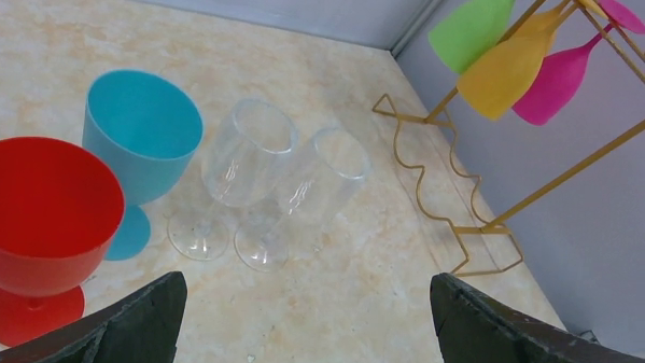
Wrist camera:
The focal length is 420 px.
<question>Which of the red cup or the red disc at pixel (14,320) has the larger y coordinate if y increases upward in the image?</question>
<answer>The red cup.</answer>
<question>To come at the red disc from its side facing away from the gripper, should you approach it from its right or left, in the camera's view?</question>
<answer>Left.</answer>
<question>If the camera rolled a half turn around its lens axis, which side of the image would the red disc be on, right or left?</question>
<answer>Right.</answer>
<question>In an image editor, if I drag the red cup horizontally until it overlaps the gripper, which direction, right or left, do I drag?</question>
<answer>Right.</answer>
